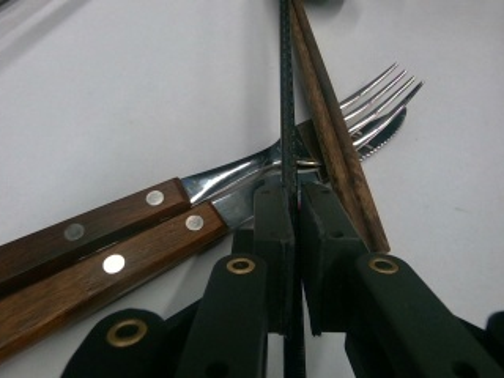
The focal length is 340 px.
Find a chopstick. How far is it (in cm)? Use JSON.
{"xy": [339, 153], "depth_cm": 13.3}
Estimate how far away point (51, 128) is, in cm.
13.8
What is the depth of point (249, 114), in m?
0.153
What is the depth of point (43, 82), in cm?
15.0
